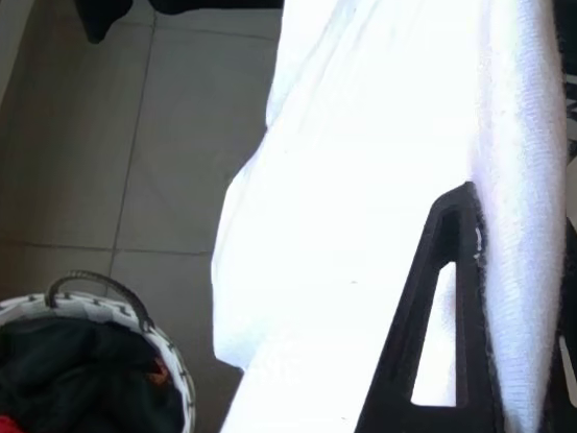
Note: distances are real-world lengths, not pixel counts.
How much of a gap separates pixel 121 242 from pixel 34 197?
0.649ft

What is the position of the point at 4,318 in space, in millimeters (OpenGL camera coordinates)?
(-386, -144, -1042)

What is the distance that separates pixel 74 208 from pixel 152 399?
0.583 metres

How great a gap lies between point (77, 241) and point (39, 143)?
0.798ft

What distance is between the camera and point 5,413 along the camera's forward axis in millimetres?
986

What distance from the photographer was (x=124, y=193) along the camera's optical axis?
1485 millimetres

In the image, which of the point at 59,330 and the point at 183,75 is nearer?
the point at 59,330

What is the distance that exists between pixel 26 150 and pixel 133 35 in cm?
35.7

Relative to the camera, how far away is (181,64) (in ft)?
5.372

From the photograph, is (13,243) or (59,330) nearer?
(59,330)

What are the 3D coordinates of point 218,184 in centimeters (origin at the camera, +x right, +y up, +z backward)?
(-14.0, 6.8, -150.6)

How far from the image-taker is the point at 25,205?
57.94 inches

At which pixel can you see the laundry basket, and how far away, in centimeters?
[176,391], 100.9 centimeters

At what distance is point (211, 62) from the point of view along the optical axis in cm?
164.7

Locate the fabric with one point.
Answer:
(433, 89)

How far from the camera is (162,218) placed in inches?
57.59

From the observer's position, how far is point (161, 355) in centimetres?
103.0

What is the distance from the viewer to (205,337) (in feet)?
4.376
